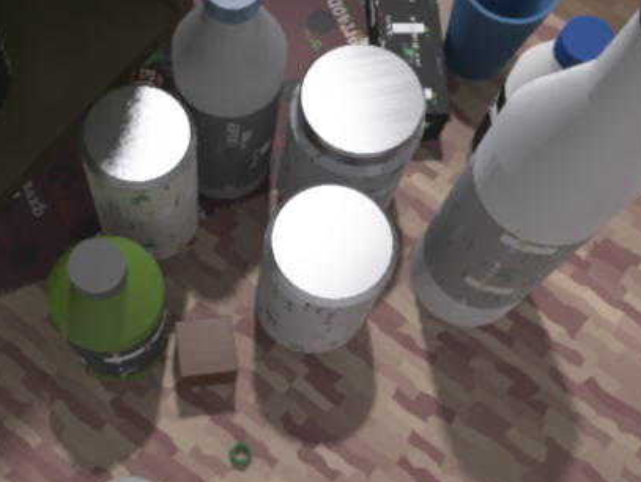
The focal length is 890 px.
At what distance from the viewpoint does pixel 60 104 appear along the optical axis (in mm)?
611

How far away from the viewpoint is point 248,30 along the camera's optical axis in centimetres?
47.3

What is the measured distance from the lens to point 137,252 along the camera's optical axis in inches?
19.34

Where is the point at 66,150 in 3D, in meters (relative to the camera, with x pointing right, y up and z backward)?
(-0.177, 0.064, -0.617)

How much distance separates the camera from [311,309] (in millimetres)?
496

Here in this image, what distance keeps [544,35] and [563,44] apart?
186 mm

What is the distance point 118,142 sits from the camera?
19.31 inches

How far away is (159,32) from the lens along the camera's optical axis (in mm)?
641

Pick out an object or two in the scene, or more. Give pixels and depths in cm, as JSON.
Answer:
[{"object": "can", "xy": [142, 167], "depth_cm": 48.7}, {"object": "bottle", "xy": [567, 153], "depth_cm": 41.3}]

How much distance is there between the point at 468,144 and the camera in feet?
2.14

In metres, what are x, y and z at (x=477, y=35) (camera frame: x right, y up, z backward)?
(0.102, 0.134, -0.618)

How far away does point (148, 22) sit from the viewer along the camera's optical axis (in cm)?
64.3
